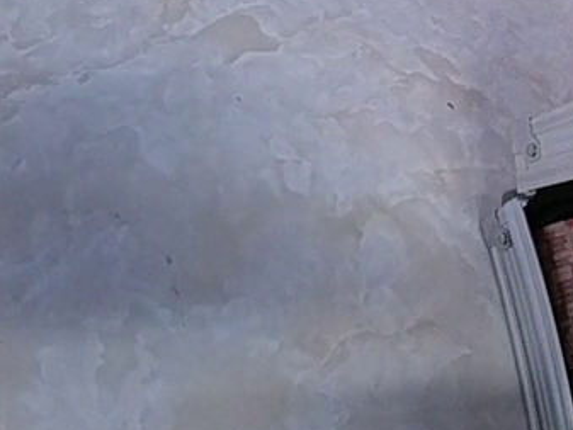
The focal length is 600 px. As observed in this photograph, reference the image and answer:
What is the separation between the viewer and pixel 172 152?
10.33 inches

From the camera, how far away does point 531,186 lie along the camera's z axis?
0.254 m

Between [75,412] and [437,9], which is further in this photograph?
[437,9]

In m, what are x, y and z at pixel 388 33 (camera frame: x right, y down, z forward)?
(0.057, -0.100, 0.319)

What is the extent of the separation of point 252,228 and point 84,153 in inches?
3.18

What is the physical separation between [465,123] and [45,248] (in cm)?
22.0

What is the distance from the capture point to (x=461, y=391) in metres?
0.264

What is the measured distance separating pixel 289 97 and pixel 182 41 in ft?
0.193

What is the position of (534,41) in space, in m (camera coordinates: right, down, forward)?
(0.160, -0.110, 0.353)

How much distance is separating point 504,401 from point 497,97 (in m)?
0.167

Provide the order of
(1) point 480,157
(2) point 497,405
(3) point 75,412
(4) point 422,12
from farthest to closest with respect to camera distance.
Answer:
(4) point 422,12 → (1) point 480,157 → (2) point 497,405 → (3) point 75,412

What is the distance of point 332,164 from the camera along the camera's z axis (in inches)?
11.12

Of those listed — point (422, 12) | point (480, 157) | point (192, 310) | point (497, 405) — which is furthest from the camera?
point (422, 12)

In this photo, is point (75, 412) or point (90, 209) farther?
point (90, 209)

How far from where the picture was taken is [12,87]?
9.89 inches

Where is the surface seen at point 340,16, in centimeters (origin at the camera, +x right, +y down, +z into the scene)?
(3.1, -10.7, 31.4)

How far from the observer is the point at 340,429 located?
244 mm

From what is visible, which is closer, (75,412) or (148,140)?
(75,412)

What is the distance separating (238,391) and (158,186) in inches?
3.69

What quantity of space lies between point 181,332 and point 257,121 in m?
0.104

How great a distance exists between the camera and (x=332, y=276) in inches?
10.40

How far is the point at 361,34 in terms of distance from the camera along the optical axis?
0.313 meters

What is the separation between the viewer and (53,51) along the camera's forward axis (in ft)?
0.860
